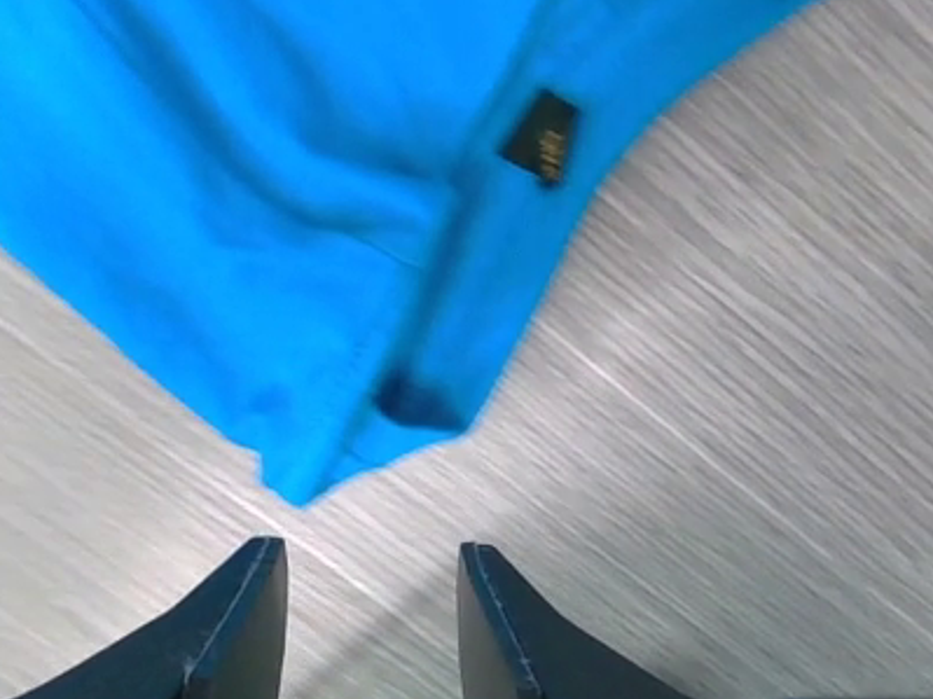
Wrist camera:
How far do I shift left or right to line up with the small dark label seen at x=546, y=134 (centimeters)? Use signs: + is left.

-3.8

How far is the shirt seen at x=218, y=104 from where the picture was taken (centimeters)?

20.4

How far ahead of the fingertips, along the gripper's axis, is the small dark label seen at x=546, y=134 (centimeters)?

10.0

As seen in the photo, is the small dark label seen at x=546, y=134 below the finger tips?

no

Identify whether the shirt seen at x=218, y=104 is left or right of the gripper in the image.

left

